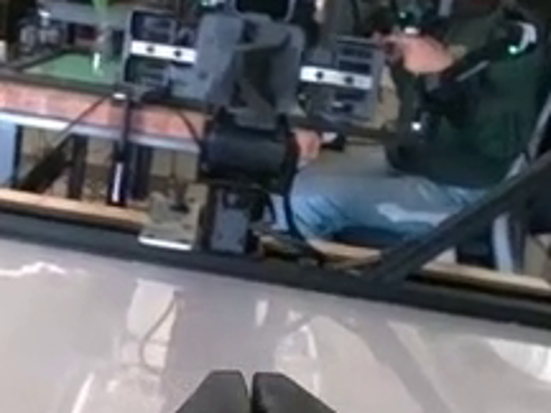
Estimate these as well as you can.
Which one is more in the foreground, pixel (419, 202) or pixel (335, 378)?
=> Pixel (335, 378)
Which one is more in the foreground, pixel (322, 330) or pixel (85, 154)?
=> Pixel (322, 330)
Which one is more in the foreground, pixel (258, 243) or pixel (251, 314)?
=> Pixel (251, 314)
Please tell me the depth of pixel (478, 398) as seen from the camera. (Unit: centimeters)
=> Approx. 60.3 centimeters
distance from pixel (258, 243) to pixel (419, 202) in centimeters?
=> Approx. 128.1 centimeters
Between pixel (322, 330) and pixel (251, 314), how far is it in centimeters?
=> Approx. 5.9 centimeters
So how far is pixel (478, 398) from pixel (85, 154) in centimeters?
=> Approx. 138.0 centimeters
